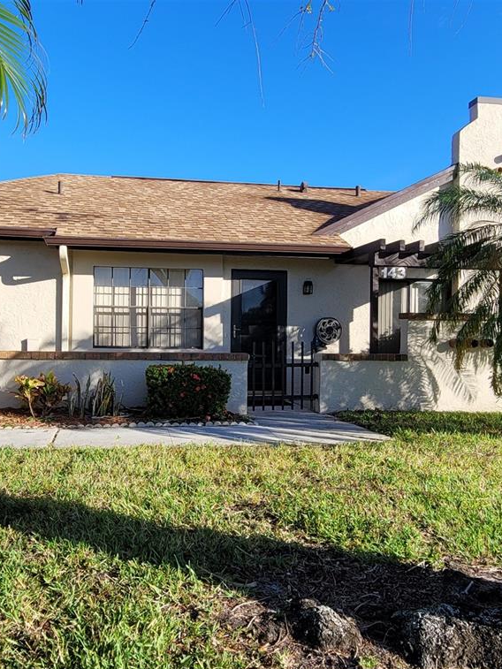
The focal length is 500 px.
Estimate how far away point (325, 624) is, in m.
2.44
